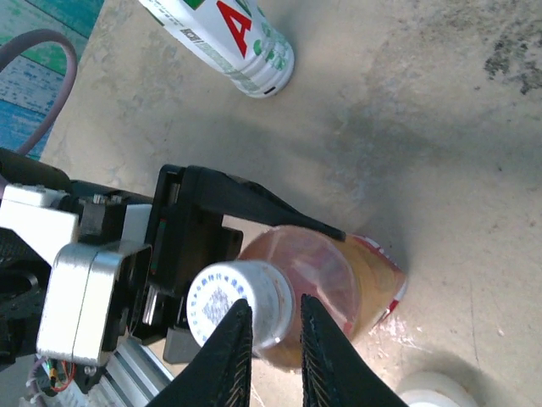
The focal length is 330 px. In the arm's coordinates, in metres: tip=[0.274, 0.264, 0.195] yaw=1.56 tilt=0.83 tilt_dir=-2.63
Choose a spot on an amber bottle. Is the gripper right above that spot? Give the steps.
Amber bottle: at (339, 288)
Spot straight below the gripper: (302, 308)
Offset right in the image ≈ 0.003 m
Offset up in the image ≈ 0.005 m
Image right, in the arm's axes = (cos(yaw), sin(yaw)) = (cos(1.56), sin(1.56)) = (0.011, 1.000)
Image up, in the arm's axes = (-sin(yaw), cos(yaw)) = (-1.000, 0.011)
Move = offset right × image right + offset up × image up = 0.003 × (0.011, 1.000) + 0.005 × (-1.000, 0.011) = (-0.005, 0.003) m
New position = tip + move = (0.274, 0.264) + (-0.005, 0.003) = (0.269, 0.267) m
Distance to move = √((-0.005)² + 0.003²) = 0.006 m
Lined up (within 0.02 m)? 0.006 < 0.02, so yes
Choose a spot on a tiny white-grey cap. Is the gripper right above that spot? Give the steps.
Tiny white-grey cap: at (222, 301)
Spot straight below the gripper: (302, 308)
Offset right in the image ≈ -0.021 m
Offset up in the image ≈ 0.003 m
Image right, in the arm's axes = (cos(yaw), sin(yaw)) = (cos(1.56), sin(1.56)) = (0.011, 1.000)
Image up, in the arm's axes = (-sin(yaw), cos(yaw)) = (-1.000, 0.011)
Move = offset right × image right + offset up × image up = -0.021 × (0.011, 1.000) + 0.003 × (-1.000, 0.011) = (-0.003, -0.021) m
New position = tip + move = (0.274, 0.264) + (-0.003, -0.021) = (0.271, 0.243) m
Distance to move = √((-0.003)² + (-0.021)²) = 0.021 m
Lined up (within 0.02 m)? 0.021 ≥ 0.02, so no
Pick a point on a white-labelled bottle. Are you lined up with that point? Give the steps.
White-labelled bottle: at (224, 38)
Spot straight below the gripper: (302, 308)
Offset right in the image ≈ -0.095 m
Offset up in the image ≈ 0.192 m
Image right, in the arm's axes = (cos(yaw), sin(yaw)) = (cos(1.56), sin(1.56)) = (0.011, 1.000)
Image up, in the arm's axes = (-sin(yaw), cos(yaw)) = (-1.000, 0.011)
Move = offset right × image right + offset up × image up = -0.095 × (0.011, 1.000) + 0.192 × (-1.000, 0.011) = (-0.193, -0.093) m
New position = tip + move = (0.274, 0.264) + (-0.193, -0.093) = (0.081, 0.171) m
Distance to move = √((-0.193)² + (-0.093)²) = 0.214 m
Lined up (within 0.02 m)? 0.214 ≥ 0.02, so no
